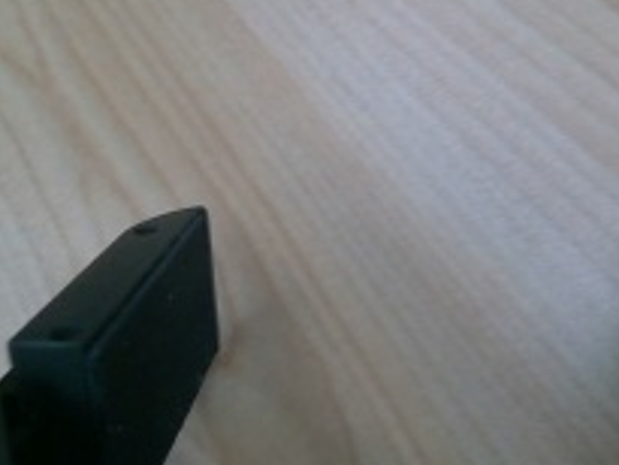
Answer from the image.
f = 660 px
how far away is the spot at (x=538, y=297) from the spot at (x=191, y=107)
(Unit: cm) The spot at (x=191, y=107) and the spot at (x=538, y=297) are 7.1 cm apart.
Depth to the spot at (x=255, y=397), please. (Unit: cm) The spot at (x=255, y=397) sits 10.4 cm from the camera.
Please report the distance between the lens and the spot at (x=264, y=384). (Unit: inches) The spot at (x=264, y=384) sits 4.1 in from the camera.
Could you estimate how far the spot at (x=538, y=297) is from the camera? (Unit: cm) From where the picture was taken, the spot at (x=538, y=297) is about 10.4 cm away.
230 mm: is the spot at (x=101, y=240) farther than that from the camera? no
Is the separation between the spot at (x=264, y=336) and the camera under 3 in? no
